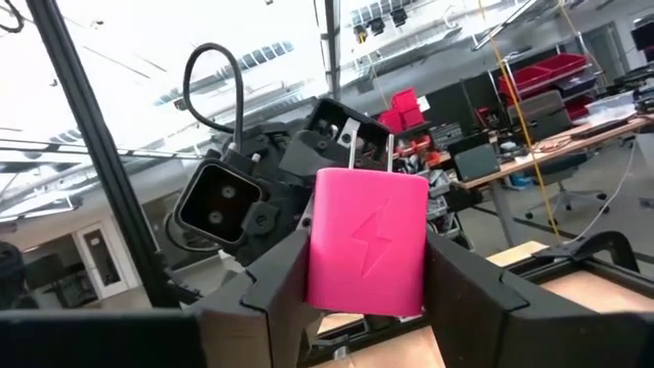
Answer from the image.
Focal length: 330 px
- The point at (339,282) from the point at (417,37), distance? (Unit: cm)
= 513
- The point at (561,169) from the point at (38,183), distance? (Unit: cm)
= 560
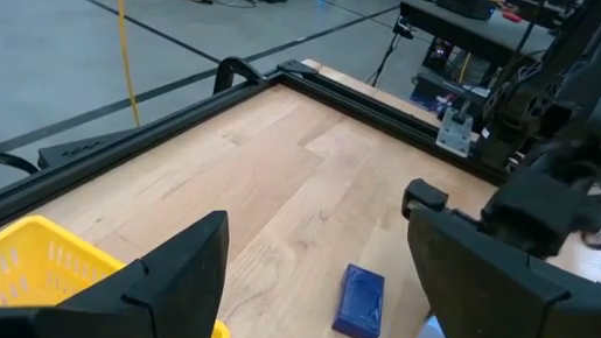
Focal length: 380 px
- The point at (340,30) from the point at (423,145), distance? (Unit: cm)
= 405
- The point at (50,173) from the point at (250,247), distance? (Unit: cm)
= 19
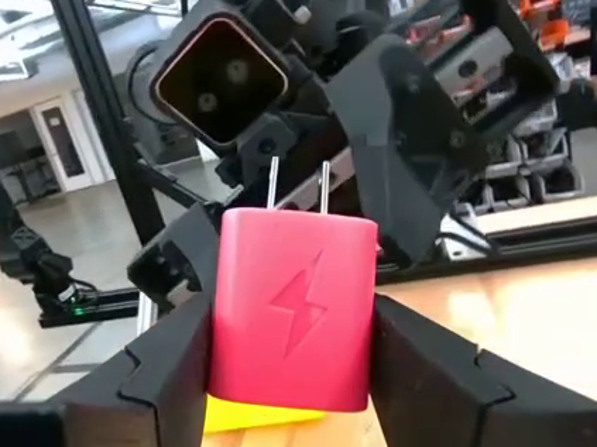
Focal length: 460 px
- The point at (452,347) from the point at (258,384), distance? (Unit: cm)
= 3
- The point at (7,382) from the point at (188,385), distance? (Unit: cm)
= 302
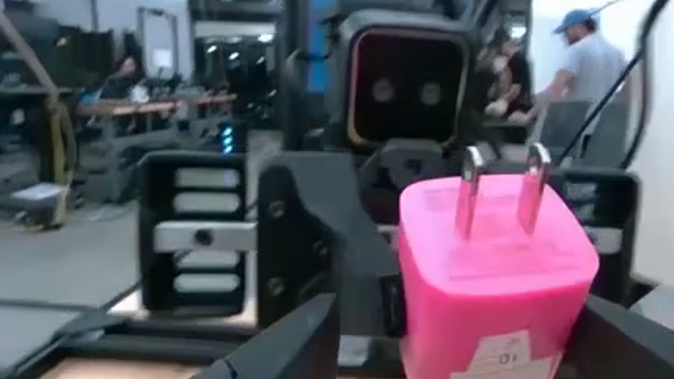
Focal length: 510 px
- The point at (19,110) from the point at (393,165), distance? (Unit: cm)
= 461
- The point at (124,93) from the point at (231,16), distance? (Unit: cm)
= 140
